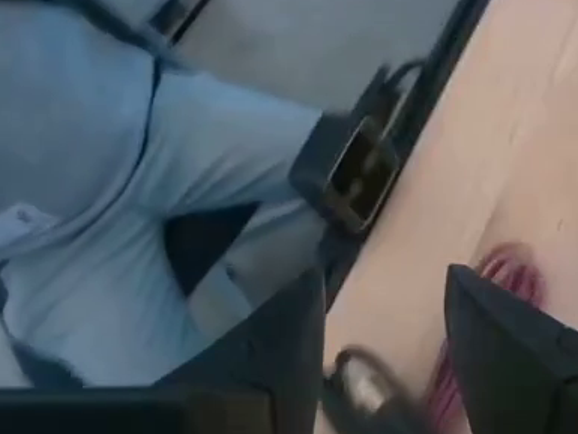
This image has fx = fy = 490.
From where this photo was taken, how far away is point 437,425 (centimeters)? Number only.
19.5
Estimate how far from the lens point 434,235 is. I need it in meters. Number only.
0.240
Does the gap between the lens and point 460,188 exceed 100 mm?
yes
